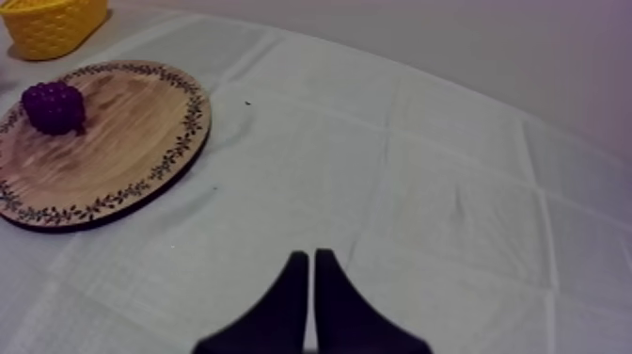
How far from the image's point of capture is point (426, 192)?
15.15 inches

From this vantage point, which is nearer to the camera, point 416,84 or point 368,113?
point 368,113

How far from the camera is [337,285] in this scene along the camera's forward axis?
92 mm

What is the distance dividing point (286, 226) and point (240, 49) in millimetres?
321

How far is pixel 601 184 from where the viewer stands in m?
0.493

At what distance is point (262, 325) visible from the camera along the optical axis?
7.0 cm

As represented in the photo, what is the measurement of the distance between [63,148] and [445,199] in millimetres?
415

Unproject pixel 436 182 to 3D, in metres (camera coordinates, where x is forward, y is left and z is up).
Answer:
(0.400, -0.124, -0.004)

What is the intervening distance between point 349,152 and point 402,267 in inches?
5.77

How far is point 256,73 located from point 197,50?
0.108 m

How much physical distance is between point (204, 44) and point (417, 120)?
33.2 cm

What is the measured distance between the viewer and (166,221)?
28.8 centimetres

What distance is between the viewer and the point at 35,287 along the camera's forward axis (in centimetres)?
21.1

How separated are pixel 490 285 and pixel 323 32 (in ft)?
1.545

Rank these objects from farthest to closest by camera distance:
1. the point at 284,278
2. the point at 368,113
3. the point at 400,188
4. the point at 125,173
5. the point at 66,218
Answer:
1. the point at 368,113
2. the point at 400,188
3. the point at 125,173
4. the point at 66,218
5. the point at 284,278

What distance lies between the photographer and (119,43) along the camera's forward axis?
1.552ft

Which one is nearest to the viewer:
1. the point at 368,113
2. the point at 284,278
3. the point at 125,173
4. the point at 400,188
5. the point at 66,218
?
the point at 284,278

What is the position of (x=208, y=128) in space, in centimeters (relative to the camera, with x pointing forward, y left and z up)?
(36.6, 12.4, 5.2)

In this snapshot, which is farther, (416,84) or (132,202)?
(416,84)

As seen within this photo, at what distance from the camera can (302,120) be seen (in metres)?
0.426

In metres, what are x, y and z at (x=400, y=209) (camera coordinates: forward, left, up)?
(0.360, -0.073, -0.031)

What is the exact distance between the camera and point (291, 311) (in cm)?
7.8

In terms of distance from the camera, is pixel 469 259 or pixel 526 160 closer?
pixel 469 259
